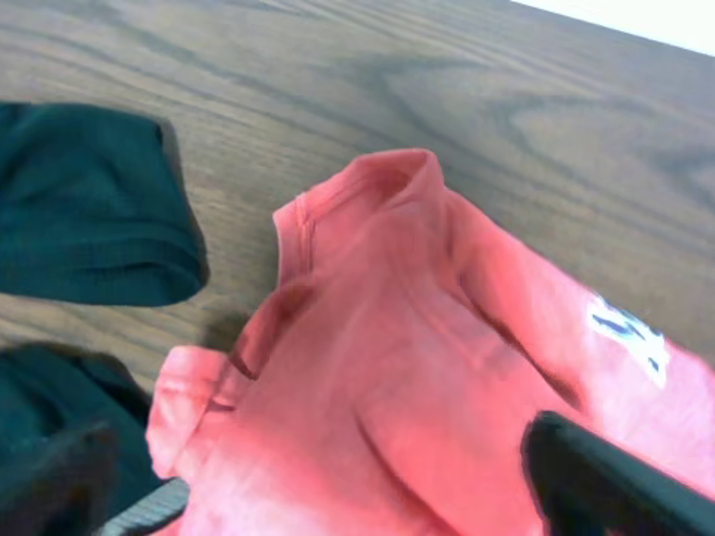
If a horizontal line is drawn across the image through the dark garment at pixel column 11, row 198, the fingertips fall below it.
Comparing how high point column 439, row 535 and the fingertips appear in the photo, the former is lower.
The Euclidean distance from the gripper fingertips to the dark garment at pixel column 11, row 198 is 22 cm.
